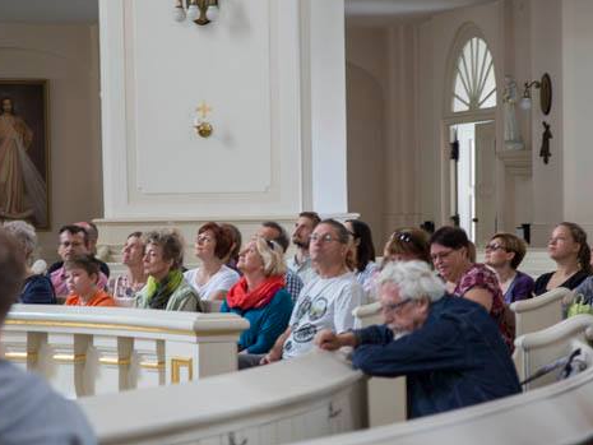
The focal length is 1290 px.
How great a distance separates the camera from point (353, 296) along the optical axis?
628 cm

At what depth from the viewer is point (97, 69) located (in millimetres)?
18773

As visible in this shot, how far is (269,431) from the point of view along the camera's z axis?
3147 millimetres

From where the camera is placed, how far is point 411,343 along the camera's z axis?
13.4 ft

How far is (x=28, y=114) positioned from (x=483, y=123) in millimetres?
6608

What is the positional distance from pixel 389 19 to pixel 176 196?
7.47 metres

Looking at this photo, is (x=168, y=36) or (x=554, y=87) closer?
(x=168, y=36)

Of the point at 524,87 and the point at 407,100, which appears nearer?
the point at 524,87

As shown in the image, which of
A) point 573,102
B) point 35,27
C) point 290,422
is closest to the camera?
point 290,422

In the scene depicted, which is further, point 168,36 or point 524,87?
point 524,87

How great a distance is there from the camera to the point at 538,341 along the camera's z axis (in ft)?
14.7

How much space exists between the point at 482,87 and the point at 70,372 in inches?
473

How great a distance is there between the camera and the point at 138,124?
1145 cm

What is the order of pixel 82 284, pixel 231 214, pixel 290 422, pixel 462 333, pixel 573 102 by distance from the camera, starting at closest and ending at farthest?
pixel 290 422 < pixel 462 333 < pixel 82 284 < pixel 231 214 < pixel 573 102

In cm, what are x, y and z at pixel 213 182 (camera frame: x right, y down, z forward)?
(-73, -35, 1135)

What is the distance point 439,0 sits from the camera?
642 inches

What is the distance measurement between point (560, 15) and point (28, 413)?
1291 cm

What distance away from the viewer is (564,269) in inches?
290

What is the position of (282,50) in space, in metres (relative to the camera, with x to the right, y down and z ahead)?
(-0.12, -1.49, 11.24)

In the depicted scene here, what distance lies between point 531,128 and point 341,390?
12281 mm

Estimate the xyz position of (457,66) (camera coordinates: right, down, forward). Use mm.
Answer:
(2198, -2128, 17664)

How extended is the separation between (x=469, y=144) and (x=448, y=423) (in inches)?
603

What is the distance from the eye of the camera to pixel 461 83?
694 inches
